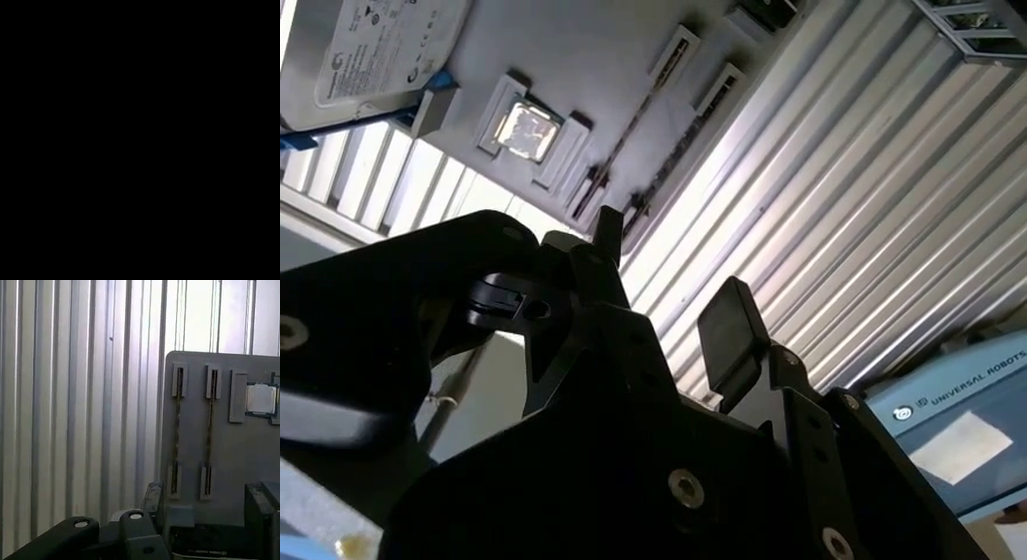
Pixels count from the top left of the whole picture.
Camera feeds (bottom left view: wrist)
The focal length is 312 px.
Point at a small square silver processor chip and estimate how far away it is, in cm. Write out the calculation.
Position in the image: (261, 399)
Edge pixels: (260, 415), (262, 384)
Size in the image = sqrt((262 - 260)**2 + (415 - 384)**2) = 31 px
Actual size ~ 3.4 cm
Distance from the camera = focal length * actual size / size in the image = 312 * 3.4 / 31 = 34.2 cm
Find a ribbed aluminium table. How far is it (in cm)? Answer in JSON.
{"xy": [48, 399], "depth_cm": 34.8}
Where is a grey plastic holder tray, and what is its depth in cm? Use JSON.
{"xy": [244, 461], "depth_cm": 35.3}
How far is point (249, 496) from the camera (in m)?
0.136
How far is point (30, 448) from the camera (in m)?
0.349
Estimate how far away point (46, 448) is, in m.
0.350
